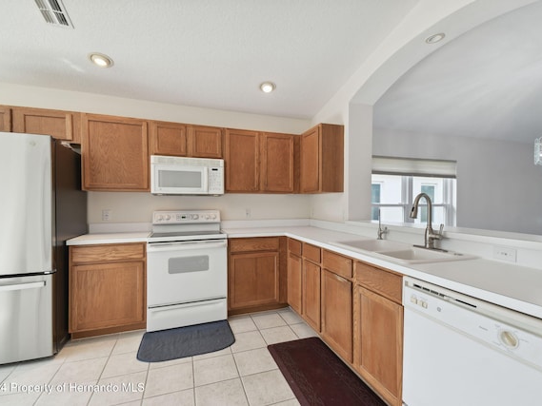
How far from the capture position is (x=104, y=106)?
9.38ft

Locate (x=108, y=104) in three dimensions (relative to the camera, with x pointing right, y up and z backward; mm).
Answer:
(-1833, 1117, -2873)

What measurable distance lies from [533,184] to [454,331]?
223 inches

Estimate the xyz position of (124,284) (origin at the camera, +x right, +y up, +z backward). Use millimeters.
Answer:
(-1386, -776, -2410)

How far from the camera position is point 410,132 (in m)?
3.99

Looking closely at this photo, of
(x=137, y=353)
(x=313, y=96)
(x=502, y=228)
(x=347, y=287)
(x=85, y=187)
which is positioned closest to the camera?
(x=347, y=287)

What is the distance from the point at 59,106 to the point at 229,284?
2.63m

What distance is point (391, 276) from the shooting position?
1.41 metres

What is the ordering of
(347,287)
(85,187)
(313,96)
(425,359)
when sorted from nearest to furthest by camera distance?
1. (425,359)
2. (347,287)
3. (85,187)
4. (313,96)

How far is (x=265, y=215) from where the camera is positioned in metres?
3.47

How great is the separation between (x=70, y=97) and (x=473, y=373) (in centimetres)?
391

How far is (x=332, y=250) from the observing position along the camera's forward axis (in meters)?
1.97

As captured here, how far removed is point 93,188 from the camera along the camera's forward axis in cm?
258

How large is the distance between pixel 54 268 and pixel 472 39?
402cm

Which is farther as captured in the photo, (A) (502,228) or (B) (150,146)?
(A) (502,228)

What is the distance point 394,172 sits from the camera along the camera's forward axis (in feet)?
12.9

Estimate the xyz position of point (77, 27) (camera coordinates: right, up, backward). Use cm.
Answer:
(-151, 138, -199)

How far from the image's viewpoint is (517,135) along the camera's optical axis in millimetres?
4308

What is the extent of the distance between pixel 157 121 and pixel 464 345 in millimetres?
3049

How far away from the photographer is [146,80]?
2.64 meters

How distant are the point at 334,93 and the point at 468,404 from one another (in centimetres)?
289

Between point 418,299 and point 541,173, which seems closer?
point 418,299

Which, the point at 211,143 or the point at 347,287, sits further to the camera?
the point at 211,143
